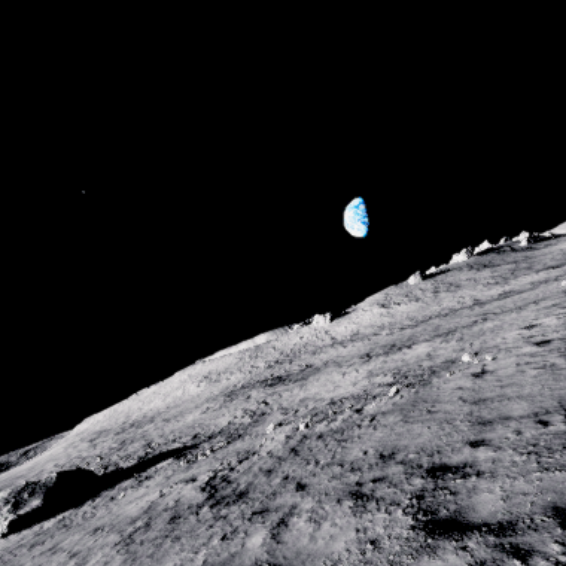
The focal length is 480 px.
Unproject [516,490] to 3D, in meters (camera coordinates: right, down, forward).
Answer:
(3.15, 2.79, 6.08)

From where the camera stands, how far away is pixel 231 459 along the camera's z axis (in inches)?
747

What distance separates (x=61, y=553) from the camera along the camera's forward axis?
48.6 ft

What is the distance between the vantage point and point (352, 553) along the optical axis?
648cm

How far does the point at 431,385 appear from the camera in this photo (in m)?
16.5

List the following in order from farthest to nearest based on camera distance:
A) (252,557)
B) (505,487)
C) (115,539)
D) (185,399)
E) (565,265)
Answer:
(185,399)
(565,265)
(115,539)
(252,557)
(505,487)

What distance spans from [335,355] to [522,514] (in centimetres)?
5198

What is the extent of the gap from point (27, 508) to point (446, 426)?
925 inches

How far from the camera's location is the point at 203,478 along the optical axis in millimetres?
17281

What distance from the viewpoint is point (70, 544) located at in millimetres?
15618

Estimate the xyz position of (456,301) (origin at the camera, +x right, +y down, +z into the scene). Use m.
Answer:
(23.67, 2.62, 61.52)

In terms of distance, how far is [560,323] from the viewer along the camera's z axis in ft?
59.3

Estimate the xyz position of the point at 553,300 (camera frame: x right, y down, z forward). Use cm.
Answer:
(1686, 114, 2741)

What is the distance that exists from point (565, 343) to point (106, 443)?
2192 inches

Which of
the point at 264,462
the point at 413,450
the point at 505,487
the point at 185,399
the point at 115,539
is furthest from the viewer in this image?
the point at 185,399

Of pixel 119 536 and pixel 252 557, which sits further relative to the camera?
pixel 119 536

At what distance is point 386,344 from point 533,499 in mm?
38863

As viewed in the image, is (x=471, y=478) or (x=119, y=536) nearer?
(x=471, y=478)

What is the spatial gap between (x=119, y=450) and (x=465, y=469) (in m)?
42.4

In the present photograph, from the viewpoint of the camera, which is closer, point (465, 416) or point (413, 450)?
point (413, 450)

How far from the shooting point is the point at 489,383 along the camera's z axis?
13.0m

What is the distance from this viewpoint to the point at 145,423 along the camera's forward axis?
214 feet

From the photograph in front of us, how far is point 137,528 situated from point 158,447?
74.3ft
